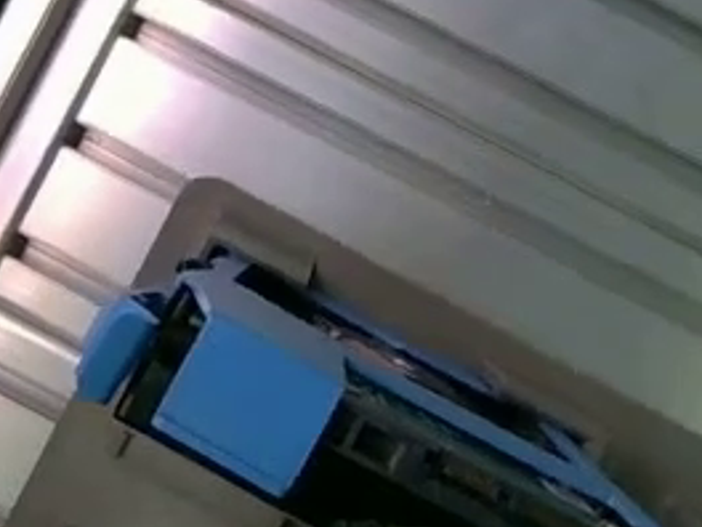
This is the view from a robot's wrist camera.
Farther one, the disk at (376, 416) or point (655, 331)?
point (655, 331)

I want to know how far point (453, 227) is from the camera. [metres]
0.335 m

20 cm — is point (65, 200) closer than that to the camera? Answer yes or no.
no

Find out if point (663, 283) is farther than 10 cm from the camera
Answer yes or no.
yes

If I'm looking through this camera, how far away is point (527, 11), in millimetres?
330 mm

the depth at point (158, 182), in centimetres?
33.5 cm

